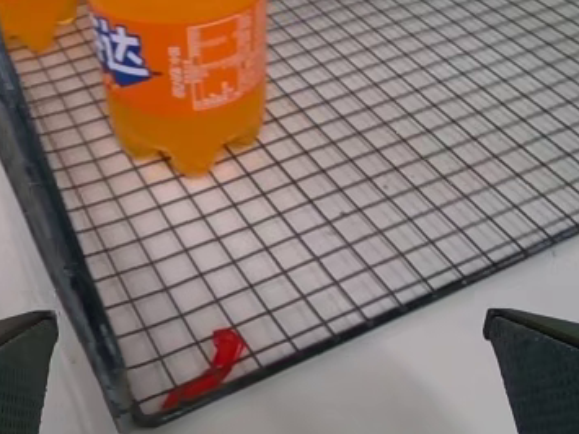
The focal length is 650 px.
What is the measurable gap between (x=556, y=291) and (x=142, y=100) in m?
0.151

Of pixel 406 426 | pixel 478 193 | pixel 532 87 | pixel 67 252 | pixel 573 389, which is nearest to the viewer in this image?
pixel 573 389

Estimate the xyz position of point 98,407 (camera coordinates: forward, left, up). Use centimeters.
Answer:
(17.9, 5.5, -5.5)

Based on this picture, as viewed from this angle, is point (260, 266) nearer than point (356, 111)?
Yes

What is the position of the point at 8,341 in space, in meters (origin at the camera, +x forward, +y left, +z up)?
(0.081, 0.037, -0.016)

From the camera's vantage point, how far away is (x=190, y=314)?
0.206m

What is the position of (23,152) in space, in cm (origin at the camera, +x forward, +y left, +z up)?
(10.4, 4.4, 1.1)

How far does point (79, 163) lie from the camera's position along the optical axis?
252mm

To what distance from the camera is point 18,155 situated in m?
0.107

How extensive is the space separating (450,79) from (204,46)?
0.130 meters

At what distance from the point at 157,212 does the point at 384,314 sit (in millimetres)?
90

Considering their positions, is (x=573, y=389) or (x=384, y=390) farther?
(x=384, y=390)

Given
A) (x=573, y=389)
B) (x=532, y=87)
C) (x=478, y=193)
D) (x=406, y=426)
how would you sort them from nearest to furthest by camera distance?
1. (x=573, y=389)
2. (x=406, y=426)
3. (x=478, y=193)
4. (x=532, y=87)

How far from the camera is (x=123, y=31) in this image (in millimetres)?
205

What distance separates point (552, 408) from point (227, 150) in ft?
0.622

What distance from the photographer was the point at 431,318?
207 millimetres

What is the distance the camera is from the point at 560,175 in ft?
0.836

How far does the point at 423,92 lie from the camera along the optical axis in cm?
28.8

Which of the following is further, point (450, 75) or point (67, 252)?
point (450, 75)

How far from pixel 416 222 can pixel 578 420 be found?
15.6 centimetres

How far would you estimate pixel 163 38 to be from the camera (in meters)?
0.203

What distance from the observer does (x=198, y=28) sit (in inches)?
7.99

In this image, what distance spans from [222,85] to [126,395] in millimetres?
108
